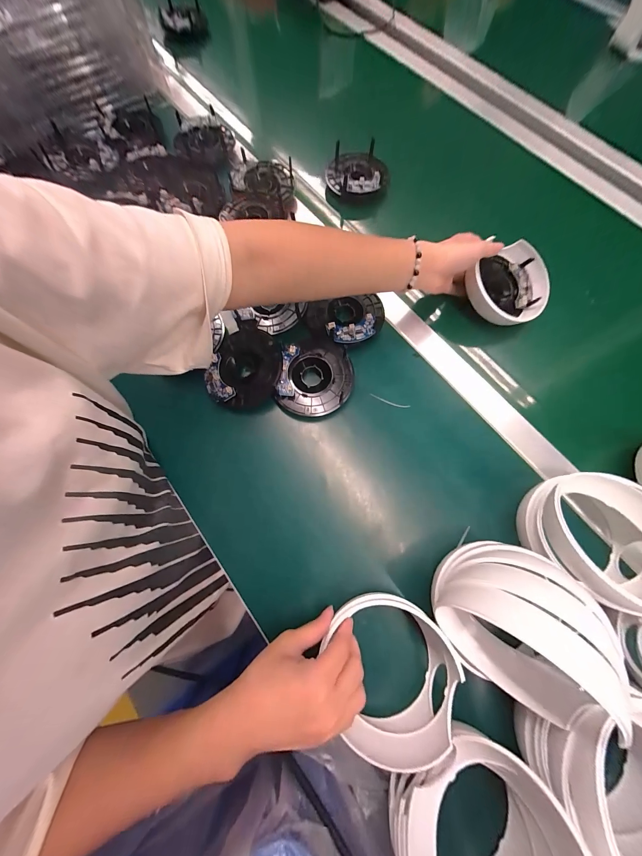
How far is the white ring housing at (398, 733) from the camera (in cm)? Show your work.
Opposite edges: (390, 594), (390, 772)
Actual span ≈ 16.1 cm
Span in the image = 772 − 594 = 178 px
Focal length ≈ 280 px
Depth = focal length × actual span / span in the image = 280 × 16.1 / 178 = 25.3 cm
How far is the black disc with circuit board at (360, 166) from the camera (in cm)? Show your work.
Opposite edges: (325, 171), (387, 171)
Actual span ≈ 10.1 cm
Span in the image = 387 − 325 = 62 px
Depth = focal length × actual span / span in the image = 280 × 10.1 / 62 = 45.6 cm
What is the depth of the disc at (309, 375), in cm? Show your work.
Opposite edges: (277, 382), (353, 381)
Actual span ≈ 9.3 cm
Span in the image = √((353 − 277)² + (382 − 381)²) = 76 px
Depth = focal length × actual span / span in the image = 280 × 9.3 / 76 = 34.3 cm
